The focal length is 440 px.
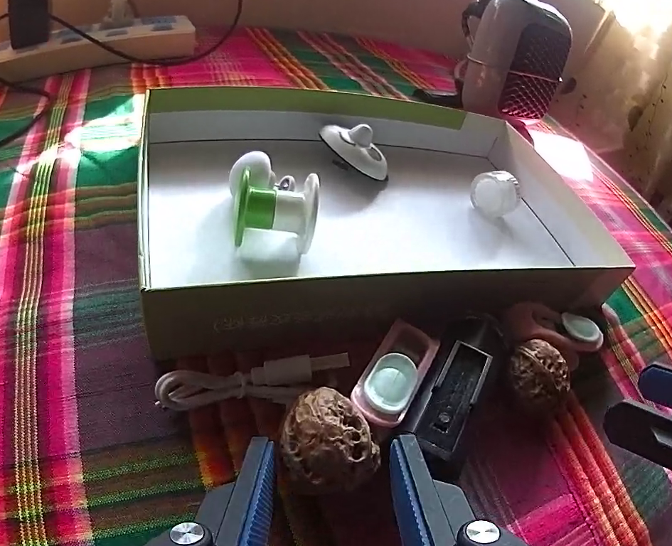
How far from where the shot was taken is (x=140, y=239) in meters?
0.13

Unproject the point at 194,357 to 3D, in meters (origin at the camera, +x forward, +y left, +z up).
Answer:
(0.140, 0.048, -0.028)

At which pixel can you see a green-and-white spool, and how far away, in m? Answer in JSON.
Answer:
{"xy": [272, 210], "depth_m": 0.171}

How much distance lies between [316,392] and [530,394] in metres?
0.08

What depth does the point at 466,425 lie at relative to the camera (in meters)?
0.13

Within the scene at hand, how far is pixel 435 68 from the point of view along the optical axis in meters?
0.49

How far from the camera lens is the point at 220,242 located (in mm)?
182

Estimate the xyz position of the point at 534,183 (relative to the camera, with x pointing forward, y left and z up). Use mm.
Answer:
(273, -133, 64)

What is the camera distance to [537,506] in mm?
131

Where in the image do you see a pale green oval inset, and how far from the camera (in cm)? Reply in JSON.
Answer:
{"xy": [392, 381], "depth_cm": 12.7}

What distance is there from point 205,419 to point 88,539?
54 millimetres

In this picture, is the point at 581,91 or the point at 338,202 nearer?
the point at 338,202

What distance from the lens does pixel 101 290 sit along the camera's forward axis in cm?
15.3

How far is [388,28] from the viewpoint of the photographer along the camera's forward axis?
524mm

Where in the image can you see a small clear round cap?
(493,193)

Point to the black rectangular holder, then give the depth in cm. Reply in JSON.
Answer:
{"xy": [460, 384], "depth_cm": 13.4}

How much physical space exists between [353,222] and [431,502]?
151mm

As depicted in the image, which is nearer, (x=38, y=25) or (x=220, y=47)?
(x=38, y=25)

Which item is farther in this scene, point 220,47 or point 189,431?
point 220,47

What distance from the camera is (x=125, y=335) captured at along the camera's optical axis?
0.14m

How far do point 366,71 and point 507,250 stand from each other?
0.27 metres
